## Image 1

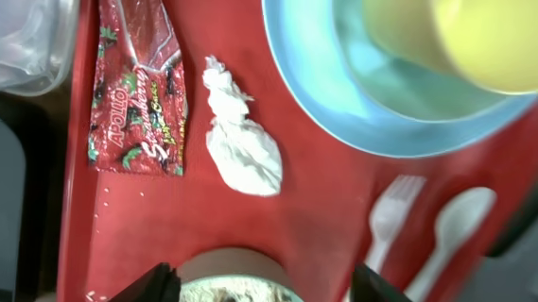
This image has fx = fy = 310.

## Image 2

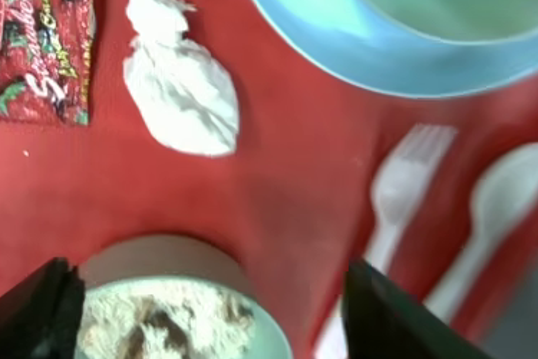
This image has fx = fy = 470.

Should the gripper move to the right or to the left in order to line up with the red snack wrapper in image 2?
left
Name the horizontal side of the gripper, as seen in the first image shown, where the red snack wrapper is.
left
